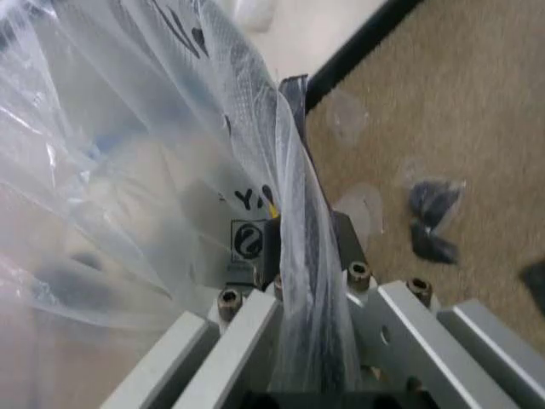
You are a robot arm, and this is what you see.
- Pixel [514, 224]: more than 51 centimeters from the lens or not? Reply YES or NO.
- NO
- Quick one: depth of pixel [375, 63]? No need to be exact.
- 50 centimeters
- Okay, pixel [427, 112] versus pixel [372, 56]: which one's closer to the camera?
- pixel [427, 112]
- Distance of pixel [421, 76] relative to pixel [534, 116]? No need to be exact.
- 15 centimeters
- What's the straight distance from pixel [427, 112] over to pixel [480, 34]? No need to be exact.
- 11 centimeters
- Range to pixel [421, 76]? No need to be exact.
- 46 centimeters
